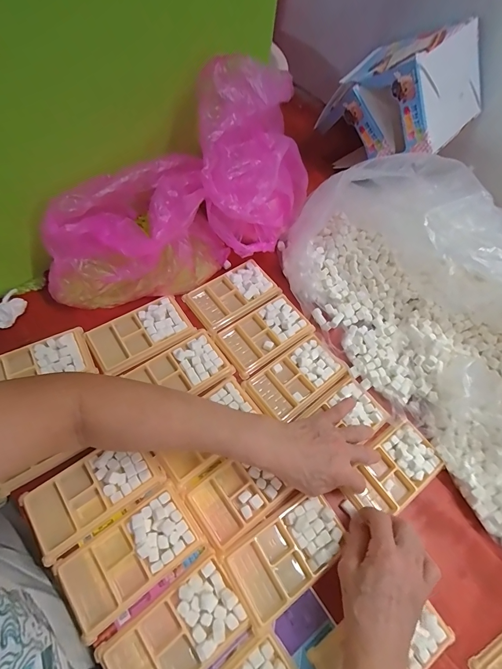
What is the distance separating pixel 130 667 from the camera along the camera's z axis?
0.32 metres

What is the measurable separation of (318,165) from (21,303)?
65.3 centimetres

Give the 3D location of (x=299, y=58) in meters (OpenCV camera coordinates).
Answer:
(0.111, -0.632, 0.770)

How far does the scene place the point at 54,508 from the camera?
372 mm

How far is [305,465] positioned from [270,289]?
284 mm

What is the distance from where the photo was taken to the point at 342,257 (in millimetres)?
547

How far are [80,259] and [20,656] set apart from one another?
39.2cm

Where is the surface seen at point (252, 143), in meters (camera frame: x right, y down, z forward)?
(0.002, -0.281, 0.496)

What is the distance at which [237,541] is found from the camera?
1.208 ft

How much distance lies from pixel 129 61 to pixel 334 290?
374 millimetres

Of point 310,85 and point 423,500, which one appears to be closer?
point 423,500

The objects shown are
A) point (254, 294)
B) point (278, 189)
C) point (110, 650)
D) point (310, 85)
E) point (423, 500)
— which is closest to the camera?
point (110, 650)

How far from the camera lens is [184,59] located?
0.37 meters

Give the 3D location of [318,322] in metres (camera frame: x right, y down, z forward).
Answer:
(0.104, -0.019, 0.517)

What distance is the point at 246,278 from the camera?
54.9 centimetres

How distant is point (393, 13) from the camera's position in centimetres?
65.8

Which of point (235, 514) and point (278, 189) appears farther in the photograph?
point (278, 189)

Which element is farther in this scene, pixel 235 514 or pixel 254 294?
pixel 254 294

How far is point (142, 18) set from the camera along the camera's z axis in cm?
23.2

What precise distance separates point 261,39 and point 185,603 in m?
0.74

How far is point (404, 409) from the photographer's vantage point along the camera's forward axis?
0.46 metres

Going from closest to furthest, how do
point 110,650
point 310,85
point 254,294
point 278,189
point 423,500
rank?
point 110,650
point 423,500
point 278,189
point 254,294
point 310,85

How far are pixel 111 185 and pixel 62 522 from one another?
395 millimetres
